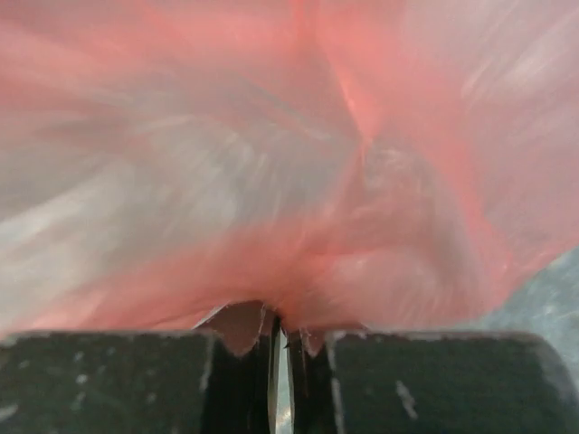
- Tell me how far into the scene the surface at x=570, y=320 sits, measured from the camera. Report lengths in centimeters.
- 32.8cm.
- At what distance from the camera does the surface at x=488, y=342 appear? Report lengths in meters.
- 0.033m.
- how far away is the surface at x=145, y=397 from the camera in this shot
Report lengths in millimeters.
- 30mm.
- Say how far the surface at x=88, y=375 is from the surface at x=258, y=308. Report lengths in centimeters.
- 6.2cm.
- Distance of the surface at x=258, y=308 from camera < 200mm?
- Yep.
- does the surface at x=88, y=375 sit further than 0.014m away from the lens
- Yep.
